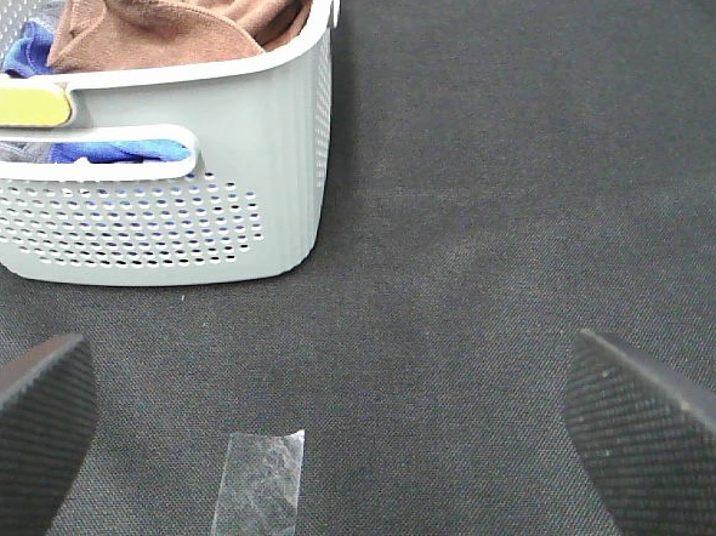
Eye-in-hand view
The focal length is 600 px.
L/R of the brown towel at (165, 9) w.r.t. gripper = left
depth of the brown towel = 43.9 cm
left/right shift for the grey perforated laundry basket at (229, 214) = left: 5.7 cm
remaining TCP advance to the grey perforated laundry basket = 23.4 cm
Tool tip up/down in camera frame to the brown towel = up
